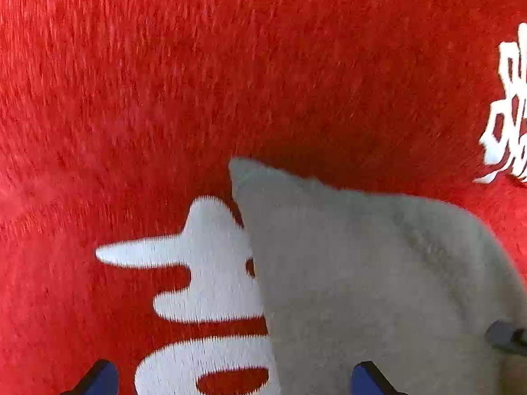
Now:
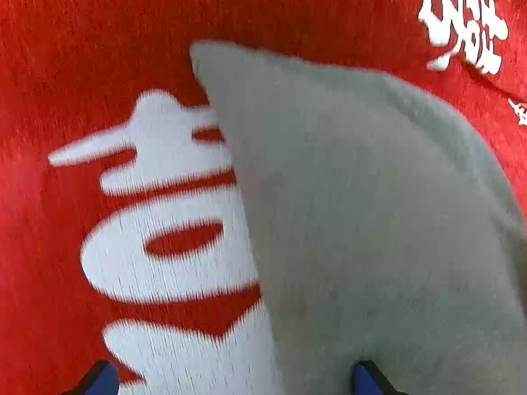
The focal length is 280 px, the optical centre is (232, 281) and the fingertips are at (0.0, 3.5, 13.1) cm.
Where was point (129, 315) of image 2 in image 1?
out of view
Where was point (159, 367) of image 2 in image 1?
out of view
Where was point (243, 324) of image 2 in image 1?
out of view
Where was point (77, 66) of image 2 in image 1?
[133, 161]
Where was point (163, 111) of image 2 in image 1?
[217, 223]
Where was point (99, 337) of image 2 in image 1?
out of view
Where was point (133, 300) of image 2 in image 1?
out of view
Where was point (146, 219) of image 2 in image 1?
[199, 355]
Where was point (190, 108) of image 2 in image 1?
[244, 227]
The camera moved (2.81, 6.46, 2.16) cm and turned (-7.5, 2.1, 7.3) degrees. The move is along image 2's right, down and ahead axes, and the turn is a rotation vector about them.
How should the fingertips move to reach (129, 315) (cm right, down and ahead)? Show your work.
Match in image 1: out of view, so can't triangulate
Estimated depth ~ 14.4 cm
Right of the camera ~ -5.6 cm
Down from the camera ~ 1.9 cm
Offset = (right, down, depth) - fingertips = (-5.6, 1.9, 14.4) - (0.0, 3.5, 13.1) = (-5.6, -1.6, 1.3) cm
If I closed now, would that point be between the fingertips? no
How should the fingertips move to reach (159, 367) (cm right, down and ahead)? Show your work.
Match in image 1: out of view, so can't triangulate
Estimated depth ~ 13.7 cm
Right of the camera ~ -3.8 cm
Down from the camera ~ 4.5 cm
Offset = (right, down, depth) - fingertips = (-3.8, 4.5, 13.7) - (0.0, 3.5, 13.1) = (-3.8, 1.0, 0.6) cm
If I closed now, would that point be between the fingertips? maybe
